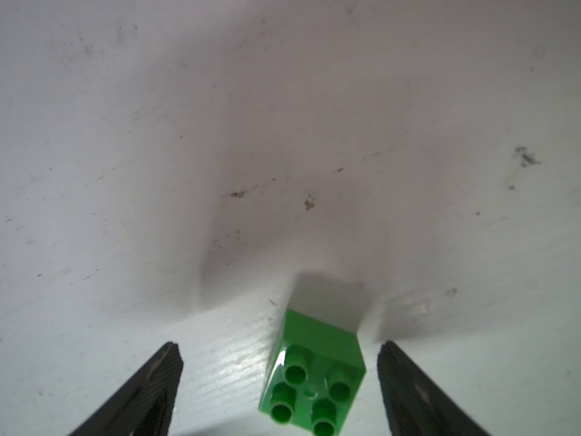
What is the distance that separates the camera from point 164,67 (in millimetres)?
91

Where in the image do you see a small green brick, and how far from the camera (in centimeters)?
[313,373], 9.2 centimeters

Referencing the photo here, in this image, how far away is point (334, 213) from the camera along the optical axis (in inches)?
3.86

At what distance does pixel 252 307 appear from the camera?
0.355ft

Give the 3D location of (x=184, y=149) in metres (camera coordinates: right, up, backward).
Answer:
(-0.043, 0.025, -0.096)

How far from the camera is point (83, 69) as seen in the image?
0.303 feet

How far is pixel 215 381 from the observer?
11.6 cm

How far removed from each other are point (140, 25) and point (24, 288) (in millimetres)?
124

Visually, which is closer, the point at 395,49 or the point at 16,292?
the point at 395,49

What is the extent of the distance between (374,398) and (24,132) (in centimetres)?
18.7

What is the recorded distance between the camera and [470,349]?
0.344 ft

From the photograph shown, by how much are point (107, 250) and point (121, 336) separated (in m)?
0.040

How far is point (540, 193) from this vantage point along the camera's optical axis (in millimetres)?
92

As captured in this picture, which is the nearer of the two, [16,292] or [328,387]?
[328,387]

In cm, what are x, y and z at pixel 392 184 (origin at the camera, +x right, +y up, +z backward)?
(3.8, 1.2, -9.4)

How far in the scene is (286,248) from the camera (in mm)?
102

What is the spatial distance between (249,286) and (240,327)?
0.020 m

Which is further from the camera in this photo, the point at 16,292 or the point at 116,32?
the point at 16,292
